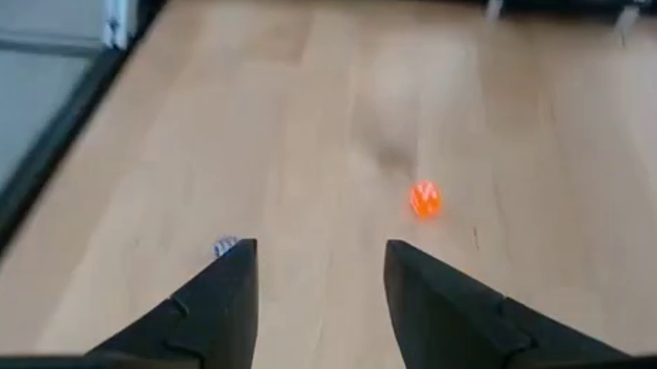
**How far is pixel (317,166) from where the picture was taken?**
about 301 mm

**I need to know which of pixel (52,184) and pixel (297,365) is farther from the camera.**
pixel (52,184)

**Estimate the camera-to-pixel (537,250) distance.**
about 268 mm

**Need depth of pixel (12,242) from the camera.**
about 257 mm

